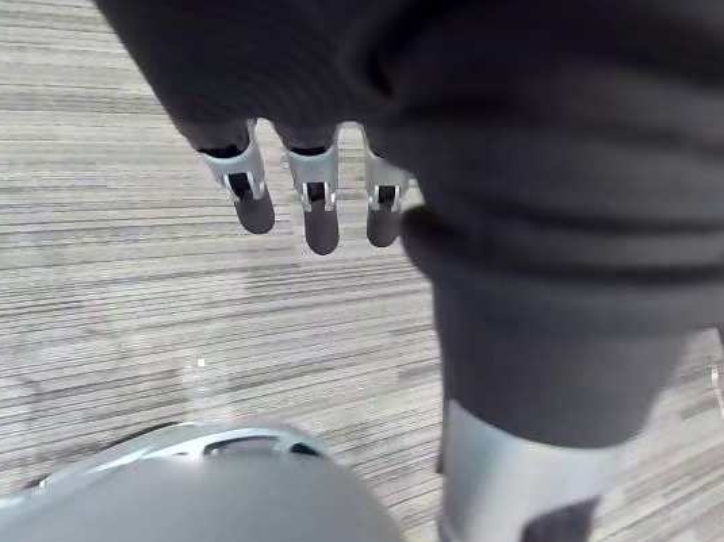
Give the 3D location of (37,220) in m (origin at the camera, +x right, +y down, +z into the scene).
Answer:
(-0.376, -0.057, 0.482)

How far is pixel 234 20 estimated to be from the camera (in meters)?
0.07

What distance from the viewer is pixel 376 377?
588 millimetres

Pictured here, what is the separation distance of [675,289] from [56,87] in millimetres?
673

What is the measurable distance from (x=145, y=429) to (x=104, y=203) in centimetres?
27.8

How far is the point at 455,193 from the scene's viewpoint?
66mm

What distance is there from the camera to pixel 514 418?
2.58 inches

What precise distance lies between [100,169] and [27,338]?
0.711 feet

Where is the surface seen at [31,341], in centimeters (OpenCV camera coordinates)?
(-36.3, 7.8, 45.1)

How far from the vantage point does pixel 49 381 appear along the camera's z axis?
0.45 metres

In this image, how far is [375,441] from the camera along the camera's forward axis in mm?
565

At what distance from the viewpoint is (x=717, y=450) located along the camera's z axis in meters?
0.82

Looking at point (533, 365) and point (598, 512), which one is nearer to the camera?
point (533, 365)

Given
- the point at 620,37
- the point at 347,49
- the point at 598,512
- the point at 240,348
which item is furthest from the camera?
the point at 598,512

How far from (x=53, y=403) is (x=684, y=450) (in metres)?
1.06

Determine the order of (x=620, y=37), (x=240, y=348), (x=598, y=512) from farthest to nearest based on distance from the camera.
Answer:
(x=598, y=512), (x=240, y=348), (x=620, y=37)

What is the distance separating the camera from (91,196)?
1.675ft

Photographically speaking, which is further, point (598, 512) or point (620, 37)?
point (598, 512)

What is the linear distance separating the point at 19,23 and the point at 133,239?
0.30 metres

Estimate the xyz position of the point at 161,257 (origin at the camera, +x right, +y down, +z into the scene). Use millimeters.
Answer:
(-254, -16, 524)

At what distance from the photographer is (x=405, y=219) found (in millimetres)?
78

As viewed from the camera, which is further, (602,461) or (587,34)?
(602,461)

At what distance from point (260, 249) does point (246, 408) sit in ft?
0.70
